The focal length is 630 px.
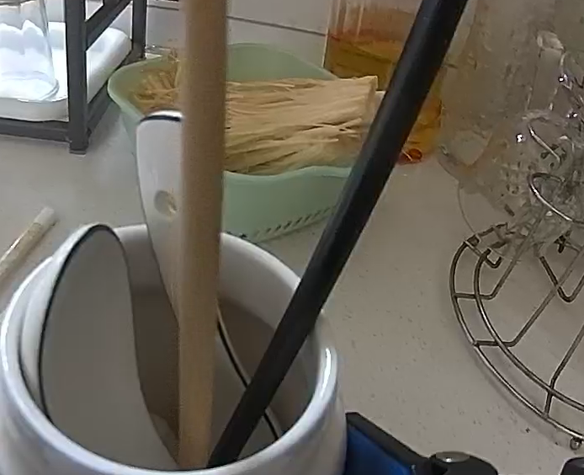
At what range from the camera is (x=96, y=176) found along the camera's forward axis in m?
0.375

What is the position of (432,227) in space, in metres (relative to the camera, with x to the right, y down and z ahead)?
(0.092, -0.007, 0.399)

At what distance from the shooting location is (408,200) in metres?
0.417

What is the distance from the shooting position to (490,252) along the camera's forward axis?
0.384 m

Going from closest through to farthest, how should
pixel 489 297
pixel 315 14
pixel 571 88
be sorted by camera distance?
pixel 571 88, pixel 489 297, pixel 315 14

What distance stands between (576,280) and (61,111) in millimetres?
355

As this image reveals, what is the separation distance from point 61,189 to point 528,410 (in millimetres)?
294

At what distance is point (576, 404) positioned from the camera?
0.298 metres

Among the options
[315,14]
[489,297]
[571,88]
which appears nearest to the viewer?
[571,88]

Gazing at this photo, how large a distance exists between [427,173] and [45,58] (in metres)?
0.285

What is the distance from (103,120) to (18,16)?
0.323 feet

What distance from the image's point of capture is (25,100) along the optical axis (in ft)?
1.251

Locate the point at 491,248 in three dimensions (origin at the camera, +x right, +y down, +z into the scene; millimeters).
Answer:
(129, 5, 387)

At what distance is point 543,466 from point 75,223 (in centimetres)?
28.1

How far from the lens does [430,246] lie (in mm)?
383

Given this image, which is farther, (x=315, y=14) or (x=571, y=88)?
(x=315, y=14)

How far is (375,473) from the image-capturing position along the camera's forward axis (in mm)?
106

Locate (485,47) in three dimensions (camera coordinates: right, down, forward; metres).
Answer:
(0.142, -0.134, 0.416)

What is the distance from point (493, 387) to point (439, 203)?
0.155 m

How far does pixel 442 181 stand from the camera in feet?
1.462

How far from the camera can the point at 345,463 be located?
11.4 cm
